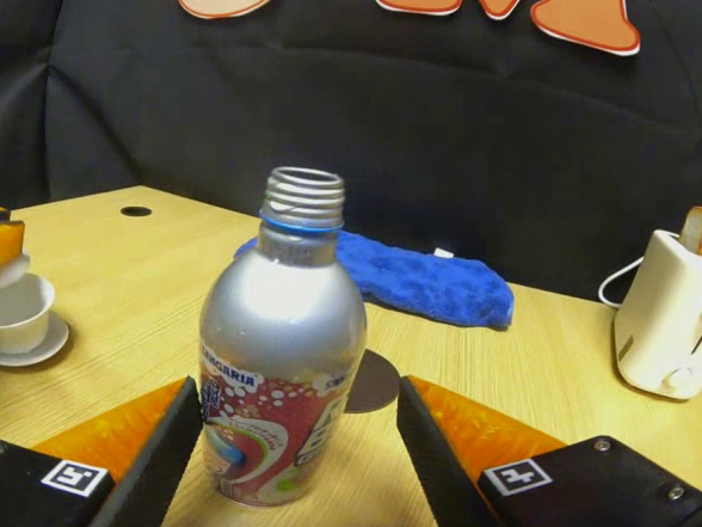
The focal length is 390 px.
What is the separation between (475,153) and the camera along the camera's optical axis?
452mm

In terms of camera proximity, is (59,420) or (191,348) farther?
(191,348)

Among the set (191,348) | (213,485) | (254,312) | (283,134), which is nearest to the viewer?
(254,312)

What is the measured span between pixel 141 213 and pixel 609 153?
0.682 m

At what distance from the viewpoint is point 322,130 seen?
1.619 feet

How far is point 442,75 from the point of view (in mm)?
414

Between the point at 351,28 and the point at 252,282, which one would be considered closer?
the point at 252,282

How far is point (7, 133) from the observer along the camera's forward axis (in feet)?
1.821

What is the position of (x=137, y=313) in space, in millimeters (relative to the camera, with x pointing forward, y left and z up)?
(295, 183, -55)

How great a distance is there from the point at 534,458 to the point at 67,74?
0.996m

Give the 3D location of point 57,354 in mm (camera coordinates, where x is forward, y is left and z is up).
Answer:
(220, 215, -87)

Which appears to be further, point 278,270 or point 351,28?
point 351,28

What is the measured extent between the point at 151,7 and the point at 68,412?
72.2 centimetres

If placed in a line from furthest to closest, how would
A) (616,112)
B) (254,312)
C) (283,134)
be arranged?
(283,134) > (616,112) > (254,312)

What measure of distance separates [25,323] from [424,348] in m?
0.328

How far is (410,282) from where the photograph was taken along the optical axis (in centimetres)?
41.5

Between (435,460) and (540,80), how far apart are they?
1.535 ft

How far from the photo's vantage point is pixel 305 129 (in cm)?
50.1

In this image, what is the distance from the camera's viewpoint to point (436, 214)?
0.506 m

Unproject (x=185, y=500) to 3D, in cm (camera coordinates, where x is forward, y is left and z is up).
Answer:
(15.6, 8.0, -14.9)

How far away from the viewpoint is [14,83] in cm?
51.5

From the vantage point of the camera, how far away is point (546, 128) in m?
0.408

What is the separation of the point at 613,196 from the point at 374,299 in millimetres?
354
